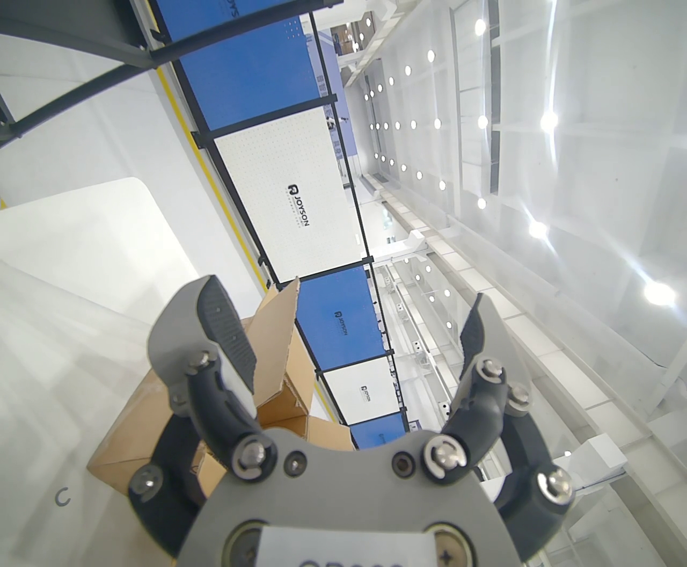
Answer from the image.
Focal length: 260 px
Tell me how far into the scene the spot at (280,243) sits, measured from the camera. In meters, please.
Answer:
Roughly 2.56 m from the viewpoint.
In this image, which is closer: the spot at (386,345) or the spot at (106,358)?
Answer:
The spot at (106,358) is in front.
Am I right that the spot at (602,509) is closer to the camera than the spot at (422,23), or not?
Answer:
yep
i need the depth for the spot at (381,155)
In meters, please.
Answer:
Depth: 12.75 m.
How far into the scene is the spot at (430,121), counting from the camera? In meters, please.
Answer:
Somewhere near 10.46 m.
